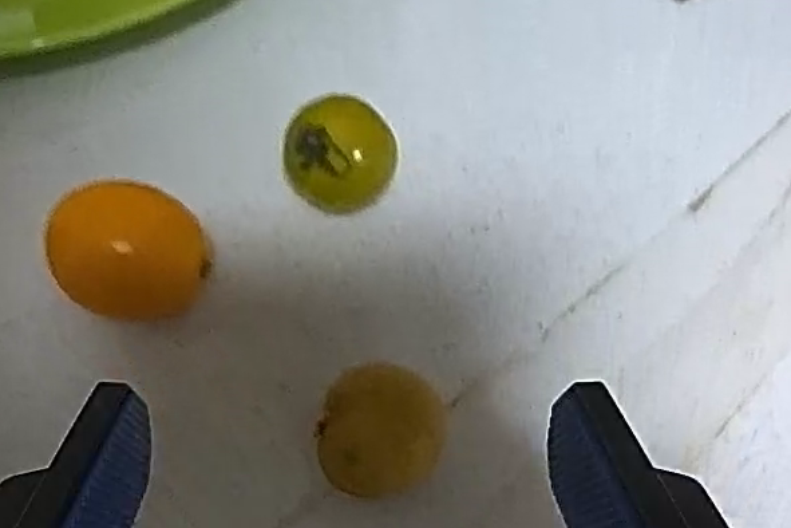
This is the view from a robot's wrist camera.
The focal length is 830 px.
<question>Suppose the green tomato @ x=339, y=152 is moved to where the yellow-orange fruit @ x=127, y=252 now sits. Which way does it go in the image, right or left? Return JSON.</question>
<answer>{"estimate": "left"}</answer>
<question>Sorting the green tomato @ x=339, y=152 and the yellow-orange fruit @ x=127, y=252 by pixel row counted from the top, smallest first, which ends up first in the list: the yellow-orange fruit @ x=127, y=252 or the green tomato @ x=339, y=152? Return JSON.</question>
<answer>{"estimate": "the green tomato"}</answer>
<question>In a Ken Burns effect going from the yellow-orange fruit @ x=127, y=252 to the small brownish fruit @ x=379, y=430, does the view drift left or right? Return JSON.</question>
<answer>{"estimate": "right"}</answer>
